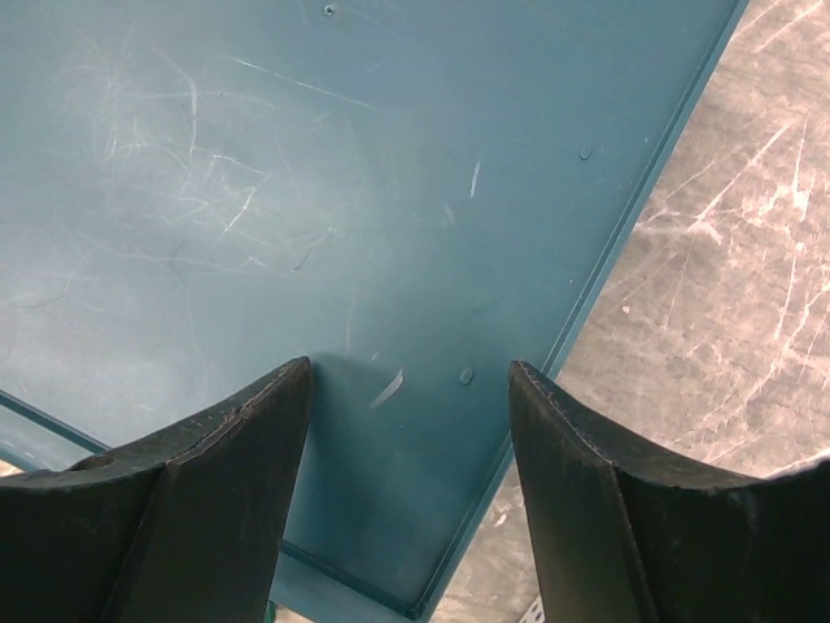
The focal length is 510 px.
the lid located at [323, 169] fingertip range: 67 mm
